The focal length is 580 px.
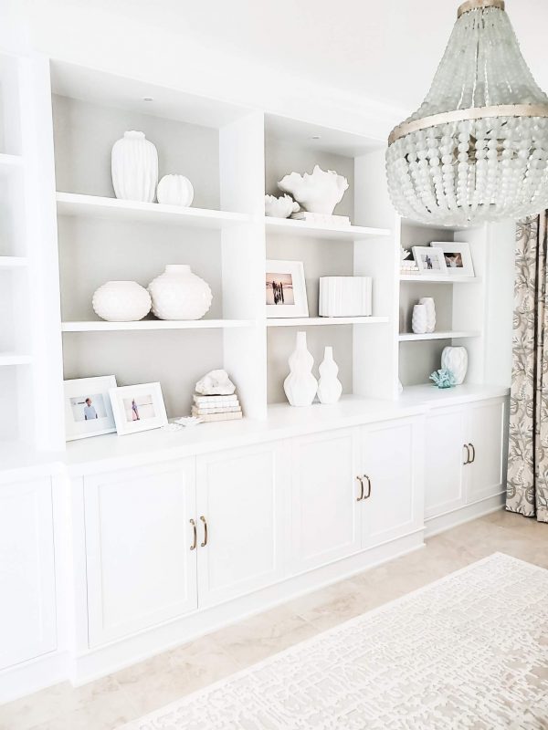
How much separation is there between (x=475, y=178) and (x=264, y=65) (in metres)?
1.63

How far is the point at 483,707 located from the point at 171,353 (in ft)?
6.44

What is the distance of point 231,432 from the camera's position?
260 cm

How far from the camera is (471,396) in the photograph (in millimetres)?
3680

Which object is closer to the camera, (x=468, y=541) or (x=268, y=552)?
(x=268, y=552)

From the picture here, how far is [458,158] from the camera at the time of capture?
1.42 m

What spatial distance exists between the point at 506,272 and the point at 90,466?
10.0ft

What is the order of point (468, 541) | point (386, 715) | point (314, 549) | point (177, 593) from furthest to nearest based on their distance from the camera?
point (468, 541)
point (314, 549)
point (177, 593)
point (386, 715)

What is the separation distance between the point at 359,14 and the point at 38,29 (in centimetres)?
119

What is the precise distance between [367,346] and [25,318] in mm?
2000

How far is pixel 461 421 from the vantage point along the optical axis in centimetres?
366

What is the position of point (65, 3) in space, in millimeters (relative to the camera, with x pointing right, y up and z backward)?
(-760, 1318, -2119)

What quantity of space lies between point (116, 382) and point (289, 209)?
1244mm

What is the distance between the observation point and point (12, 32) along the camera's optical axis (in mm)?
2107

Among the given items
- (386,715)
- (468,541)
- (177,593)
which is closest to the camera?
(386,715)

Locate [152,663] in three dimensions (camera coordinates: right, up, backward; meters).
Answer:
(-0.48, -1.18, -2.30)

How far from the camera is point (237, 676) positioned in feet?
7.26

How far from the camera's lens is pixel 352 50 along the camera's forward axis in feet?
8.30

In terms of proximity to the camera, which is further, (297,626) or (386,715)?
(297,626)

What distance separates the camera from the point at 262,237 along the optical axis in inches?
110

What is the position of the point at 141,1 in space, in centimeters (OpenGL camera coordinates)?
(-48, 132, -212)

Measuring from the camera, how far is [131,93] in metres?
2.47

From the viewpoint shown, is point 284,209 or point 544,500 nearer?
point 284,209
